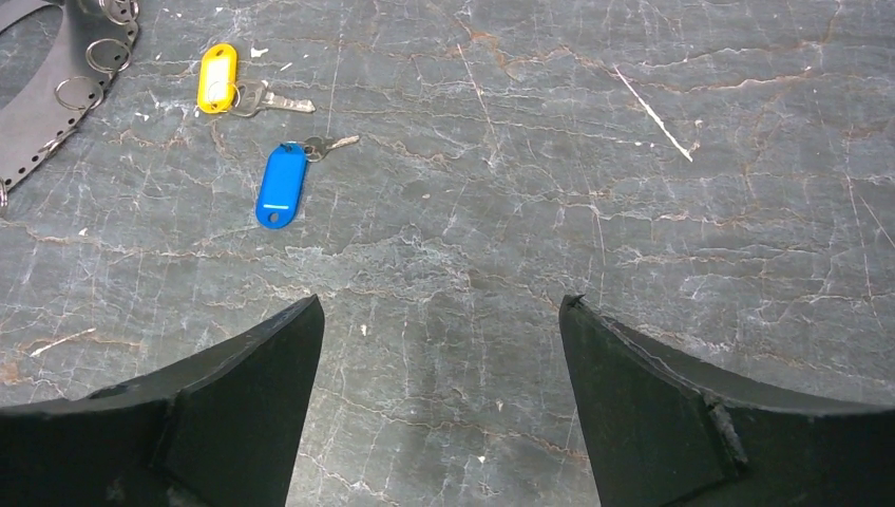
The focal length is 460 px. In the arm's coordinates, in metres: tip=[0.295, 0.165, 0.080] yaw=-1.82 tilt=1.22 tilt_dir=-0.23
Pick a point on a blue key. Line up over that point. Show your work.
Blue key: pixel (287, 161)
Where the gripper would land: (451, 338)
Error right in the picture ~ -0.087 m
Error up in the picture ~ 0.095 m
Picture right, in the arm's axes = (cos(yaw), sin(yaw)) = (cos(-1.82), sin(-1.82)) = (-0.247, -0.969)
Picture up, in the arm's axes = (-sin(yaw), cos(yaw)) = (0.969, -0.247)
Move = error right * picture right + error up * picture up = -0.087 * (-0.247, -0.969) + 0.095 * (0.969, -0.247) = (0.114, 0.061) m
Target = tip + move = (0.295, 0.165) + (0.114, 0.061) = (0.409, 0.226) m
Distance to move = sqrt(0.114**2 + 0.061**2) = 0.129 m
Lined up before moving (within 0.02 m)? 0.129 >= 0.02, so no
